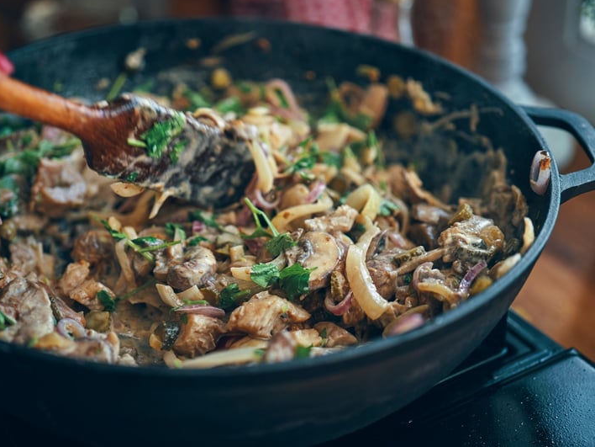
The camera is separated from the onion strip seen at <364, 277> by 20.8 inches.
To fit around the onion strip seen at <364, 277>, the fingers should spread 0.4 inches.
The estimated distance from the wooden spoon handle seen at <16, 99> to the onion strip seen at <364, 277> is 7.3 inches.
